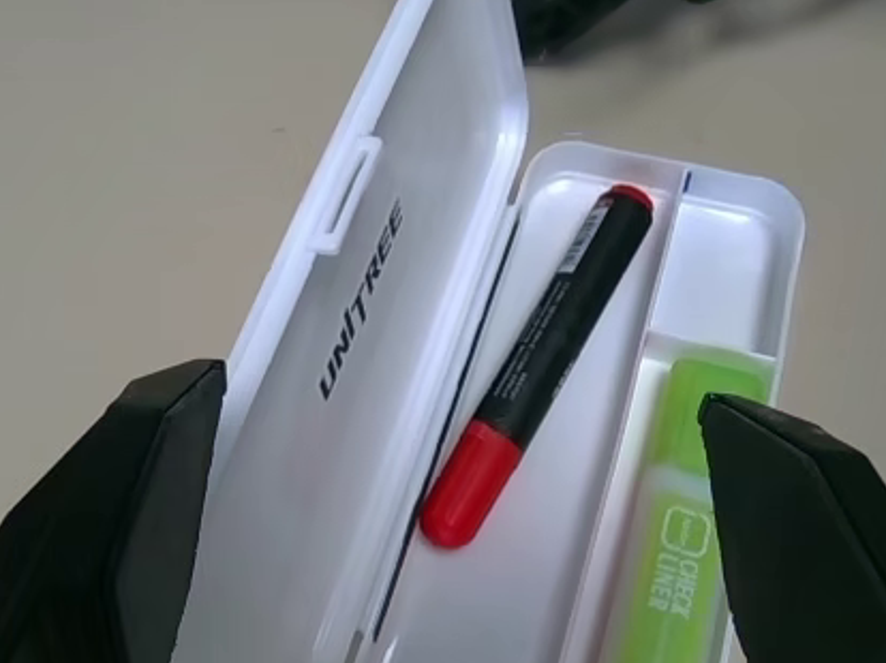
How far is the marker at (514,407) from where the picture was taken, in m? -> 0.23 meters
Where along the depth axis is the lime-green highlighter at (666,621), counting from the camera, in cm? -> 21 centimeters
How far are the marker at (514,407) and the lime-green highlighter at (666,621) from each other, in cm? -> 7 centimeters
